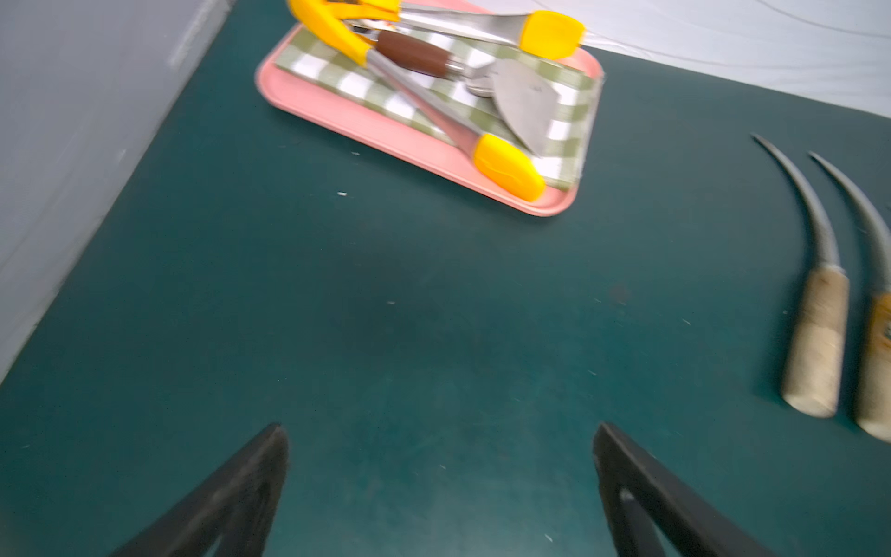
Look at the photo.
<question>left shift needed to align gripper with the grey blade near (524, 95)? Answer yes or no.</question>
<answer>No.</answer>
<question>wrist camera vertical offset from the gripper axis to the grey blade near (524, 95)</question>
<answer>Up: 9.4 centimetres.</answer>
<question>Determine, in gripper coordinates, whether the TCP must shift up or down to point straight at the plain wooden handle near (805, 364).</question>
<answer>Down.</answer>
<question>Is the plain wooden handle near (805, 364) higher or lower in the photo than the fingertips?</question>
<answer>Higher.</answer>
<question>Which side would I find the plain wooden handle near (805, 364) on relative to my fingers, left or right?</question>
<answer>Right.</answer>
